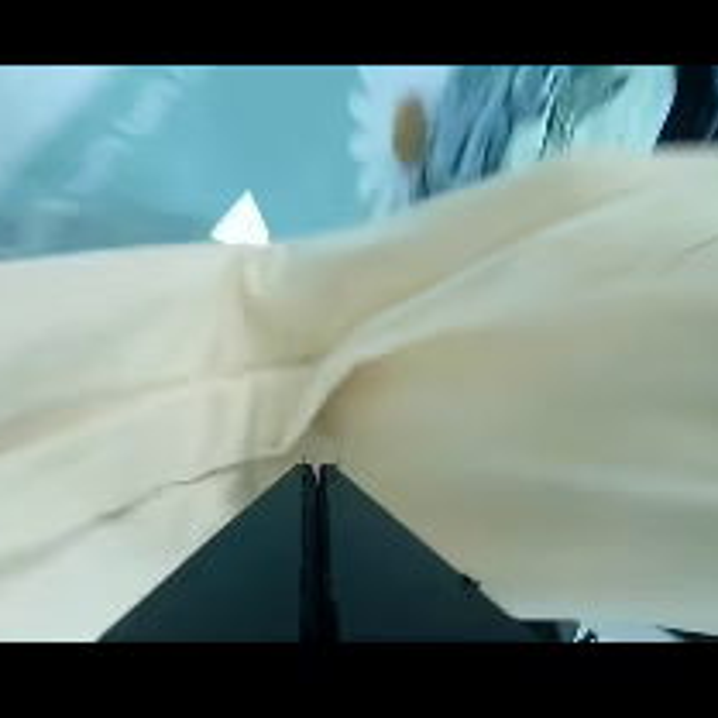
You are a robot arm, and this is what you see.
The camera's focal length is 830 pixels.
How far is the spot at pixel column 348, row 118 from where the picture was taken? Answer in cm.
around 40.2 centimetres
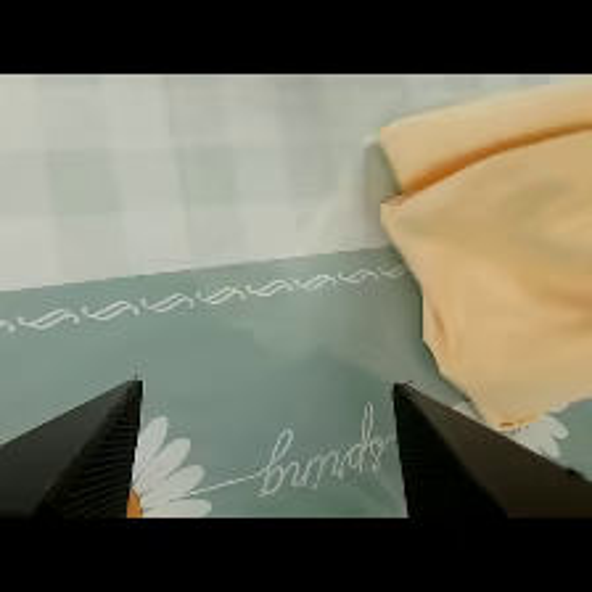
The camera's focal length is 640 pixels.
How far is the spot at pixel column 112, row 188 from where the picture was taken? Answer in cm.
around 38.0 centimetres
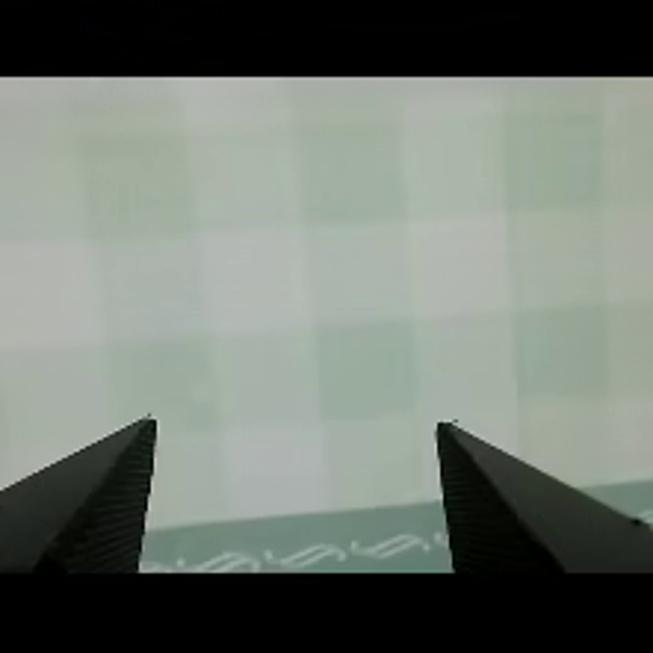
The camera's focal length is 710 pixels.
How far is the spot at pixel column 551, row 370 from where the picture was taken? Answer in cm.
around 29.0 centimetres
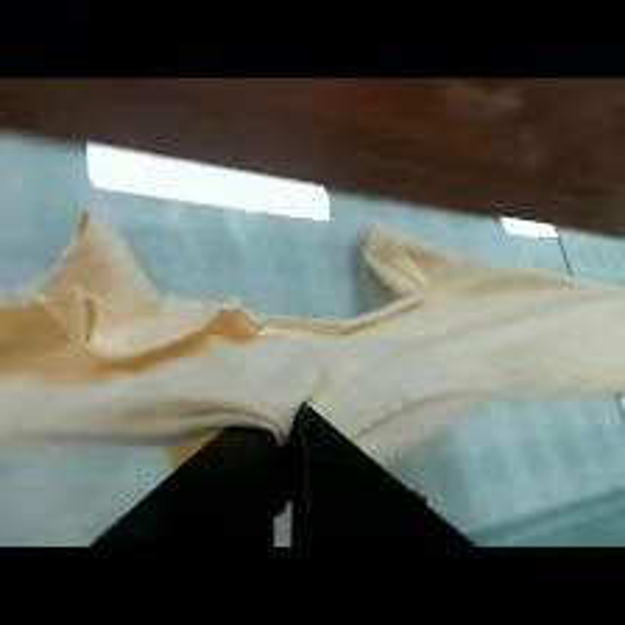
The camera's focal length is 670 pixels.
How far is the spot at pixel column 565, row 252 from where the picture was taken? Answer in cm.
around 97.8 centimetres
